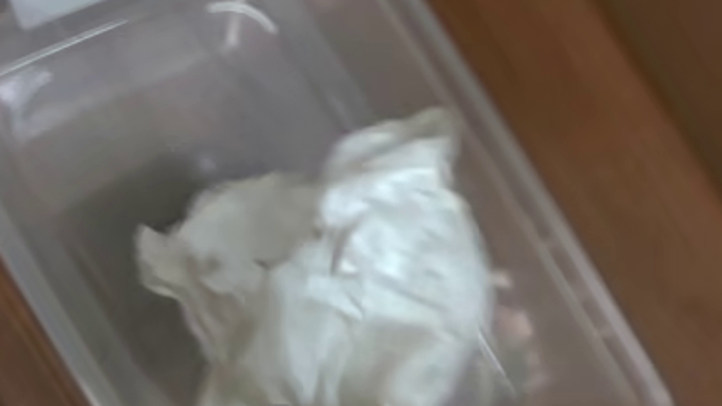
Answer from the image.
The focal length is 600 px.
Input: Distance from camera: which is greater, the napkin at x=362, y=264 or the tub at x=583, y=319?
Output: tub
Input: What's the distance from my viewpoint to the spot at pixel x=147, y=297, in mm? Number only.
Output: 291
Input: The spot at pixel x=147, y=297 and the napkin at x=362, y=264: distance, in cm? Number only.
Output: 21.1
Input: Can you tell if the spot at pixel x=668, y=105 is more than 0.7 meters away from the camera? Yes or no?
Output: No
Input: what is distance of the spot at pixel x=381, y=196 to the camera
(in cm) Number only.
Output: 11.9
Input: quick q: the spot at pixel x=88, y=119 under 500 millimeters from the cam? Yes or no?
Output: Yes
